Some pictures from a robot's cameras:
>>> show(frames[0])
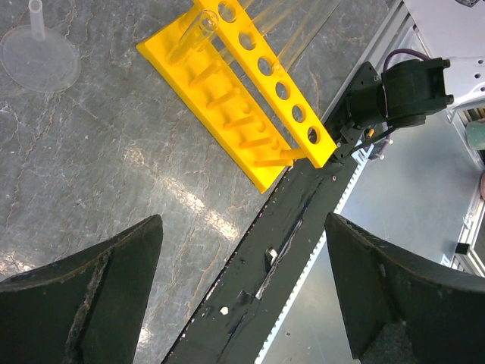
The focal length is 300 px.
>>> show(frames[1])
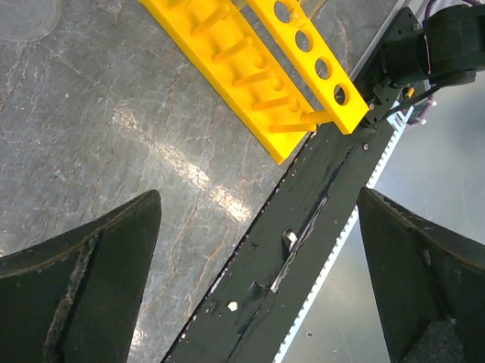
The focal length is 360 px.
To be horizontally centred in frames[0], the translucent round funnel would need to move right.
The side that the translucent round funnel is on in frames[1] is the left.
